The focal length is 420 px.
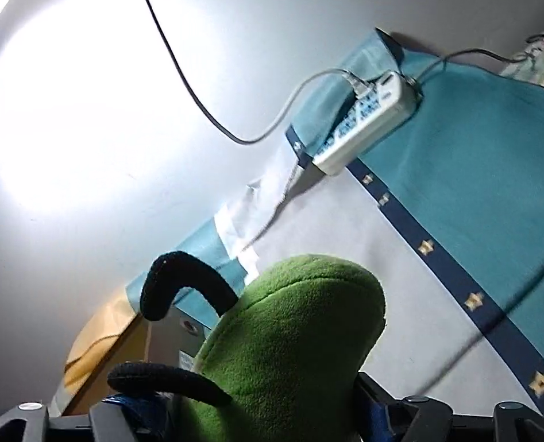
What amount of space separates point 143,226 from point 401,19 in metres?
0.571

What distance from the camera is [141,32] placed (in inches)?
24.11

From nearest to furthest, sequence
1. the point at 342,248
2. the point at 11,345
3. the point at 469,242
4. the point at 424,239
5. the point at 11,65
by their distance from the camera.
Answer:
1. the point at 469,242
2. the point at 424,239
3. the point at 342,248
4. the point at 11,65
5. the point at 11,345

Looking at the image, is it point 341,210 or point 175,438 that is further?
point 341,210

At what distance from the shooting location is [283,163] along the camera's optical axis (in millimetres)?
653

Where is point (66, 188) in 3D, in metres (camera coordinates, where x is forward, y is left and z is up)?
(0.711, 0.370, 0.067)

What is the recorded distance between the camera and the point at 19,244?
2.456ft

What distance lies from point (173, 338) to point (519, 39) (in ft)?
2.453

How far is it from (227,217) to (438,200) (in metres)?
0.409

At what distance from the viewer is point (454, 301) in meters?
0.291

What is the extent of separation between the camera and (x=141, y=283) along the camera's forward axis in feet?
2.515

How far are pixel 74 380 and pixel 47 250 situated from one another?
26.3 centimetres

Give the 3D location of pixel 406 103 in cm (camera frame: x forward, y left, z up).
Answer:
(50.4, -16.7, 15.0)

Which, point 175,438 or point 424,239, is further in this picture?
point 424,239

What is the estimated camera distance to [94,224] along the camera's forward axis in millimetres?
745

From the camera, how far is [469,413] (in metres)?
0.224

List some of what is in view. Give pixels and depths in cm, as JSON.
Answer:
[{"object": "green bug plush", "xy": [289, 375], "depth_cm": 10.6}]

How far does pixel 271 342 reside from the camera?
111 millimetres
